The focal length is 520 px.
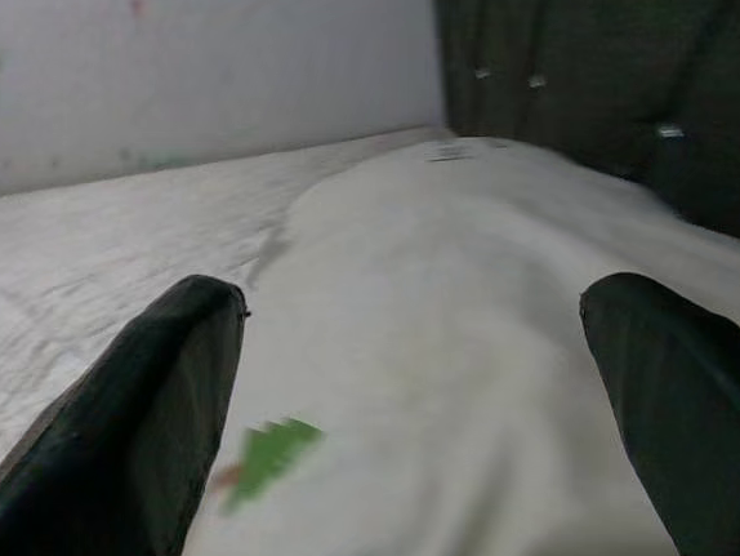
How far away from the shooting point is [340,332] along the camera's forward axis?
0.235m

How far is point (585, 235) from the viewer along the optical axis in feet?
0.822

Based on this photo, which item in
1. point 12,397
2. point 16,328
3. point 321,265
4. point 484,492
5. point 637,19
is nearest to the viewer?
point 484,492

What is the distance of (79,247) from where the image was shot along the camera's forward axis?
0.889m

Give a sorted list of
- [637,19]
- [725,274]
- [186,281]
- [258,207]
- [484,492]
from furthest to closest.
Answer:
[258,207] → [637,19] → [725,274] → [484,492] → [186,281]

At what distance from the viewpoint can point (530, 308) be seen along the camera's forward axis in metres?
0.206

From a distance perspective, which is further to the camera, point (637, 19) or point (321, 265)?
point (637, 19)

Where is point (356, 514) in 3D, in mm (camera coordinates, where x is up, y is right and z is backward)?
(-73, -4, -165)

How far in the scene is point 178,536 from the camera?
2.90 inches

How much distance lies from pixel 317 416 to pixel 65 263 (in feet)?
2.559

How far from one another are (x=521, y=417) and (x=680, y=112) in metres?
0.306

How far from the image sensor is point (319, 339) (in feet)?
0.763

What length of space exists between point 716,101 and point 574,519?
1.004 ft

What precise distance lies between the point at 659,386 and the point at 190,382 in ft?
0.225

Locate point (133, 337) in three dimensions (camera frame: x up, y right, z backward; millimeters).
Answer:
(-8, -32, -73)

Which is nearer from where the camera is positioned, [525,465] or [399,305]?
[525,465]

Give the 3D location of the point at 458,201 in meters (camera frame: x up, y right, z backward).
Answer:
(0.048, 0.055, -0.326)

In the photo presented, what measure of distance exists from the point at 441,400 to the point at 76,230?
3.226 ft

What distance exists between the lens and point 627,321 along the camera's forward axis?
8.8 cm

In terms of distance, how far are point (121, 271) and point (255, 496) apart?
2.221ft

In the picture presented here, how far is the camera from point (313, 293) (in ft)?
0.864

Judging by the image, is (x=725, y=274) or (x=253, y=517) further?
(x=725, y=274)

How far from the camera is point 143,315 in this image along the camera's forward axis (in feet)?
0.262
